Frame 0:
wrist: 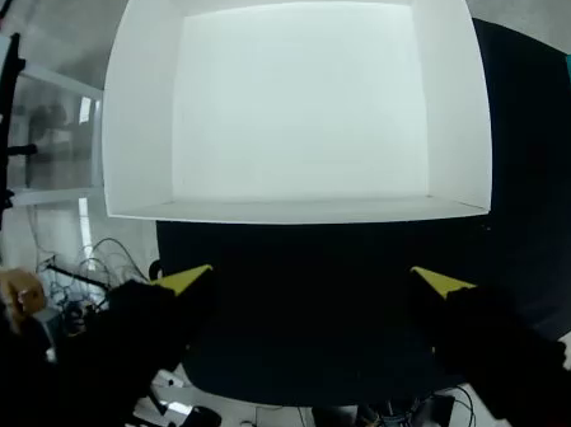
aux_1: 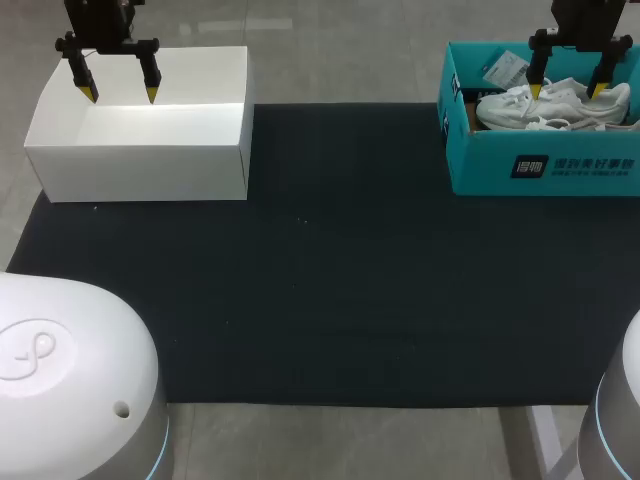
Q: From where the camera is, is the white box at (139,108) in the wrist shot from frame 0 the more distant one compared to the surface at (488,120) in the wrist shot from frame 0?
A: yes
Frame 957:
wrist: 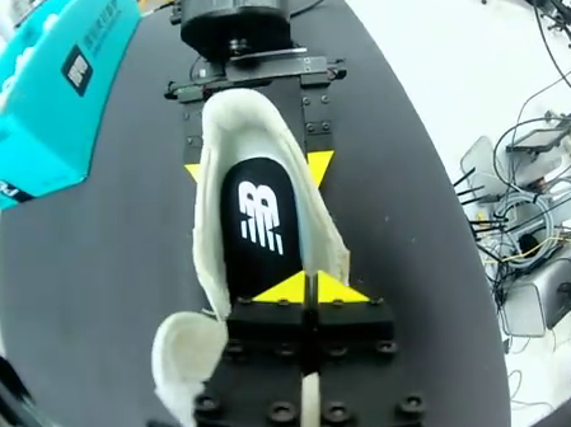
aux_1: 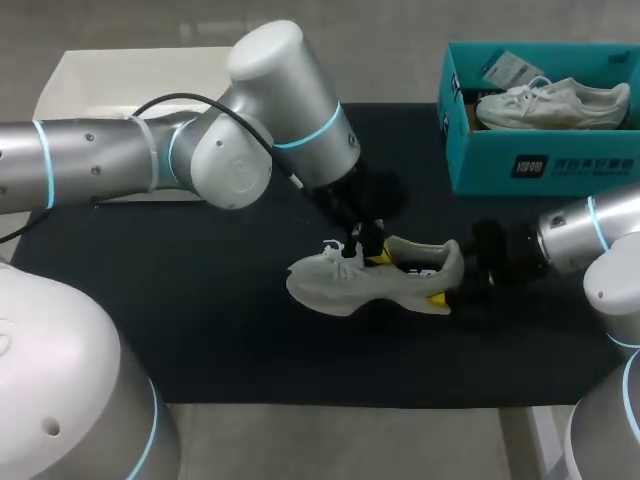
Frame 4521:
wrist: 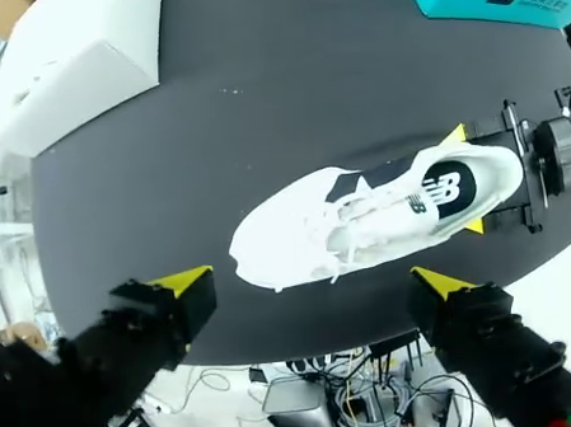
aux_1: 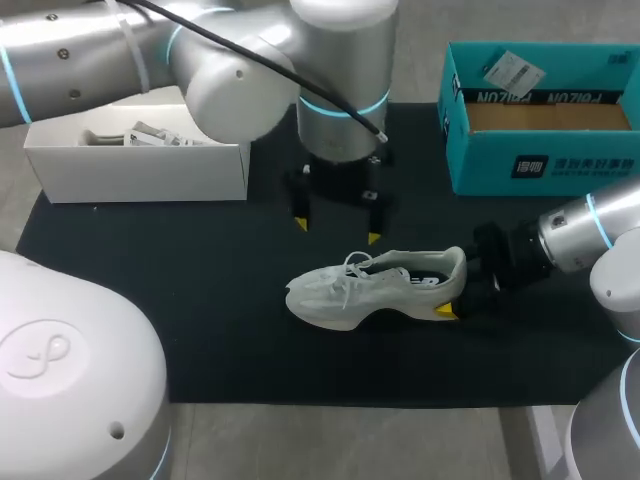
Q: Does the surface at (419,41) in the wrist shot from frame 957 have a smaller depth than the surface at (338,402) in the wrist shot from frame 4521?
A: no
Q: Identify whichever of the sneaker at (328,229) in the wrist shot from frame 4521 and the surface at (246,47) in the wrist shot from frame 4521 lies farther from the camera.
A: the surface at (246,47) in the wrist shot from frame 4521
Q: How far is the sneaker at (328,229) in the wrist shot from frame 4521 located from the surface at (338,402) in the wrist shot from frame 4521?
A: about 100.8 cm
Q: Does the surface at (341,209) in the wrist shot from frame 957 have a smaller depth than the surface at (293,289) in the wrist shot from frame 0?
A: yes
